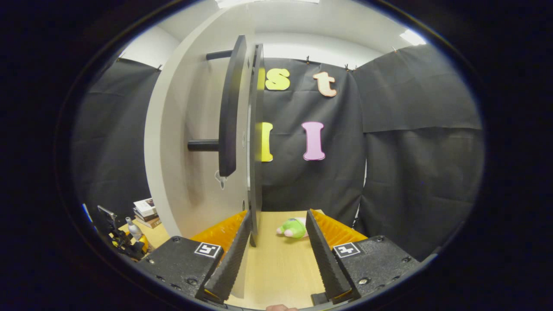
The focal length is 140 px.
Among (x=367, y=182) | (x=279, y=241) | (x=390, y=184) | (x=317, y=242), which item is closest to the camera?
(x=317, y=242)

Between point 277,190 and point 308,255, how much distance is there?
585 millimetres

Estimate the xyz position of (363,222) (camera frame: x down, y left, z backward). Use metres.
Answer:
(0.621, -0.736, -0.897)

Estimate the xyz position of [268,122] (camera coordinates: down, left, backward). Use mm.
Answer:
(-295, 59, -957)

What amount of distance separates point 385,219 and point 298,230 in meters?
0.740

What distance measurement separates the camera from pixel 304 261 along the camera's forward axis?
1.281ft

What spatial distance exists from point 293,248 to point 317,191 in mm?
572

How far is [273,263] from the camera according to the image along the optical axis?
0.387 meters

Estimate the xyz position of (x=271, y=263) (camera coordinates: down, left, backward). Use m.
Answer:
(0.462, 0.024, -0.387)

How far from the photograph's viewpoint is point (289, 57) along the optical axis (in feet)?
3.255

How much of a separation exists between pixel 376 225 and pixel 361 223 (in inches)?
7.17

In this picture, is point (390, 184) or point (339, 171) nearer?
point (390, 184)

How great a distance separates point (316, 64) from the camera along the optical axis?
989 millimetres

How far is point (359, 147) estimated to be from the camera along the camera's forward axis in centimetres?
95.8

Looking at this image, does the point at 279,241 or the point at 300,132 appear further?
the point at 300,132

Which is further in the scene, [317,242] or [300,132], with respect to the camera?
[300,132]

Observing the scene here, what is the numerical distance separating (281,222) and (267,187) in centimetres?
31.3

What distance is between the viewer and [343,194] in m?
0.979

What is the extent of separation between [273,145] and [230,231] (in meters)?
0.876

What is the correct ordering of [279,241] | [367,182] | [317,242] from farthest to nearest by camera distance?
1. [367,182]
2. [279,241]
3. [317,242]

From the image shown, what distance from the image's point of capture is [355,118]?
95.4 centimetres

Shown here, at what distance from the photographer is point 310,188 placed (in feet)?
3.207

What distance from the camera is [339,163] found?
96.9cm
